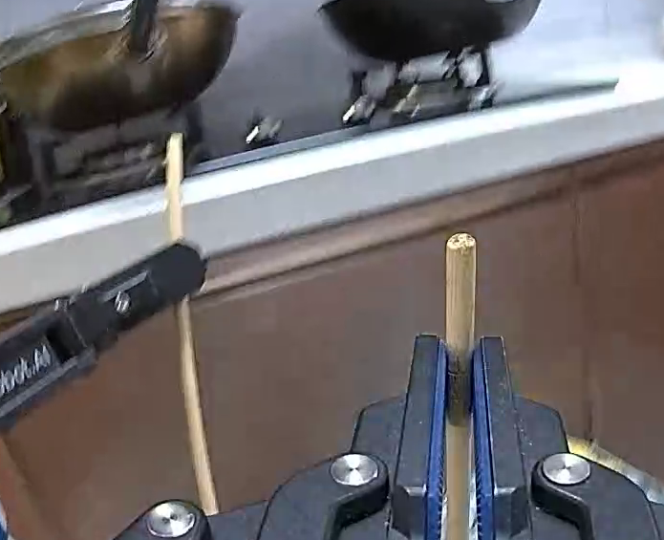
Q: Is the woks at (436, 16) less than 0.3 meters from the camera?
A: No
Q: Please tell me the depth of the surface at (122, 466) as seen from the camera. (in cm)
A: Around 46.8 centimeters
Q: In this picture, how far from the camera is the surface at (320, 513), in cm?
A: Around 7.5 centimeters
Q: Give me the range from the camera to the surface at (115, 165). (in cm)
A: Around 65.0 centimeters
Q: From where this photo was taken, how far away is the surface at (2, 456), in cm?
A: Around 43.4 centimeters
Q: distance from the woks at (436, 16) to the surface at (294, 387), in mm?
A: Around 449 millimeters
